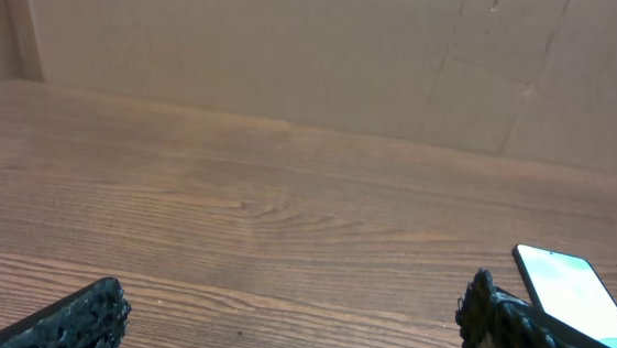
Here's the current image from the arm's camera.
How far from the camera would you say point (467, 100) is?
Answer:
59.0 centimeters
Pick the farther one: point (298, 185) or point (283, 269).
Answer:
point (298, 185)
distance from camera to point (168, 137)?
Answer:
51.2 centimeters
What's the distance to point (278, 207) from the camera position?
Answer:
40.4 centimeters
